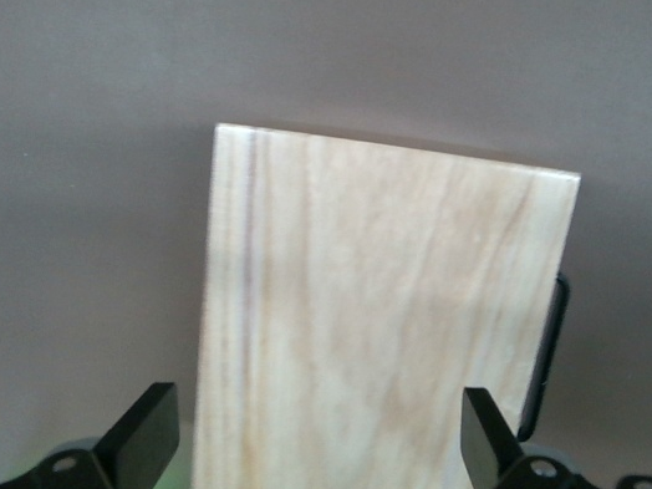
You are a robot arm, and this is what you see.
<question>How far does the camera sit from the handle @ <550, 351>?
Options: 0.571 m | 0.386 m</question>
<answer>0.571 m</answer>
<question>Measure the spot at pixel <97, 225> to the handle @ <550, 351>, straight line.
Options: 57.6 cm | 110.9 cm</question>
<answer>57.6 cm</answer>
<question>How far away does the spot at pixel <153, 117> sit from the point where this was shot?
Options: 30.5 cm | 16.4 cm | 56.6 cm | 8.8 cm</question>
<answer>56.6 cm</answer>
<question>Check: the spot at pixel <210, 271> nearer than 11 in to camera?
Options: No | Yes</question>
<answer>No</answer>
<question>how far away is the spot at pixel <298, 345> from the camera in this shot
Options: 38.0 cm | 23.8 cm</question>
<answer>38.0 cm</answer>
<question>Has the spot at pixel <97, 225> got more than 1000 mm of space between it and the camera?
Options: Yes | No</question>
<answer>No</answer>
